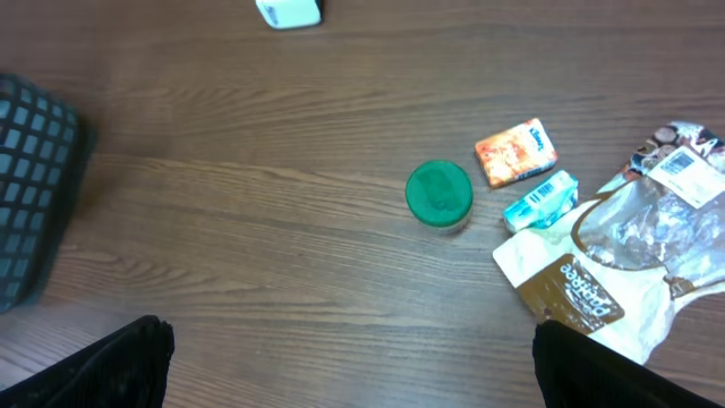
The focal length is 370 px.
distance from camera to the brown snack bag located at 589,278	334mm
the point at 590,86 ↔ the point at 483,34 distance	145mm
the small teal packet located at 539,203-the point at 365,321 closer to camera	the small teal packet located at 539,203
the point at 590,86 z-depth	422mm
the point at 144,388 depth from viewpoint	81mm
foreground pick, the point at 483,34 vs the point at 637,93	the point at 637,93
